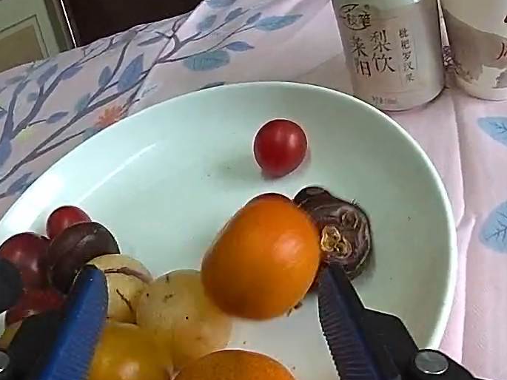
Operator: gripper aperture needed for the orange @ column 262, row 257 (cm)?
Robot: Close to 4.0 cm.
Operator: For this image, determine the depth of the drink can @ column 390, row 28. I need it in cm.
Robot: Roughly 23.2 cm from the viewpoint.
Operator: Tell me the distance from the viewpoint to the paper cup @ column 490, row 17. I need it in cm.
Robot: Around 20.3 cm.
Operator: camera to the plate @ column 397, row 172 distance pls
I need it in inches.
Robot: The depth is 7.9 in.
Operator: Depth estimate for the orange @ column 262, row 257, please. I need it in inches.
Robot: It's 6.2 in away.
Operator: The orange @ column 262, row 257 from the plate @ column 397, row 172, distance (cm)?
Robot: Somewhere around 8.5 cm.
